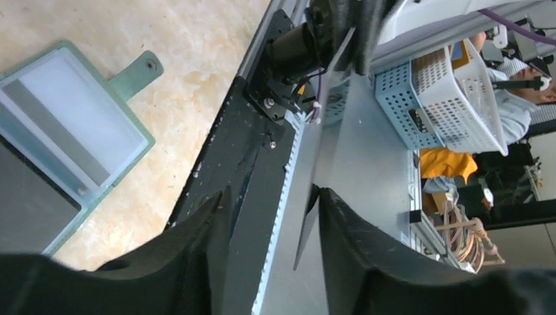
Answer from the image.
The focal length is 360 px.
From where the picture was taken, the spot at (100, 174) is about 25.7 centimeters away.
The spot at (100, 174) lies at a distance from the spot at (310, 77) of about 32.4 centimeters.
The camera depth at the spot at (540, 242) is 399.6 centimeters.
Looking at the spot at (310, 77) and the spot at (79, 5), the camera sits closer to the spot at (79, 5).
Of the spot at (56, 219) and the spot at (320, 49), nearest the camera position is the spot at (56, 219).
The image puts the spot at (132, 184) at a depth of 28.8 centimeters.
